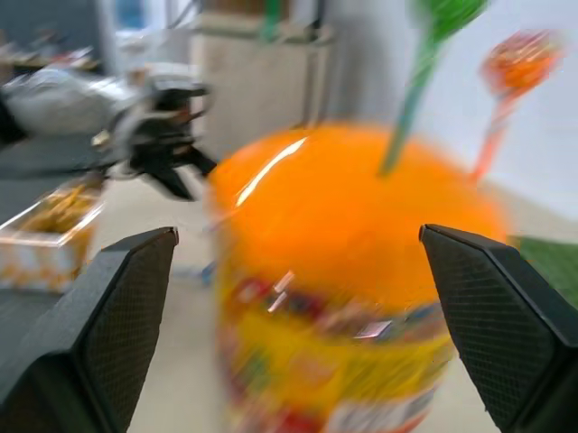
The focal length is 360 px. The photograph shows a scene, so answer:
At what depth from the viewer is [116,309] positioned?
0.07m

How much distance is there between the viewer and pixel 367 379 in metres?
0.15

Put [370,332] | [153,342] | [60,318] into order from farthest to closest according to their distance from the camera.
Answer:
[370,332], [153,342], [60,318]

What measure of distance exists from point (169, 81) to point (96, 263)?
0.31 meters

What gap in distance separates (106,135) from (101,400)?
345 mm

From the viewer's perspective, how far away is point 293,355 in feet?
0.50

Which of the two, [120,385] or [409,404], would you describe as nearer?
[120,385]

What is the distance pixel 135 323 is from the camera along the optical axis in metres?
0.07

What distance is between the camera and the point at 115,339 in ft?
0.21

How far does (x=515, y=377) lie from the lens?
64 mm

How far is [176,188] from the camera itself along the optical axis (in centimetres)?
35.8

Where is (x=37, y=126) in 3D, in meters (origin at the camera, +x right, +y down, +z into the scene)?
(-0.246, -0.088, 0.350)

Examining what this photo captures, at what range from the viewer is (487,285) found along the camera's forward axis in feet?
0.24

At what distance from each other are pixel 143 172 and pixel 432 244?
0.32 m

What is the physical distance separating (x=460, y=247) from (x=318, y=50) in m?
1.09

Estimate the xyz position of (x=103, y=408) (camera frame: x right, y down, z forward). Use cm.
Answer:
(-3.2, 3.4, 6.2)

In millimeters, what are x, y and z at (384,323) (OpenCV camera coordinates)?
(39, 42, 137)

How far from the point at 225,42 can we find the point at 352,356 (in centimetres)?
100.2

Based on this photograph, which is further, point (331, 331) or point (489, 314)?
point (331, 331)

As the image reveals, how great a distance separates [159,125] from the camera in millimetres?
345

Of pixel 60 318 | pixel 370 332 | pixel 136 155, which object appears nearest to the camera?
pixel 60 318

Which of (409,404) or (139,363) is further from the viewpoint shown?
(409,404)

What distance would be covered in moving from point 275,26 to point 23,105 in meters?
0.79
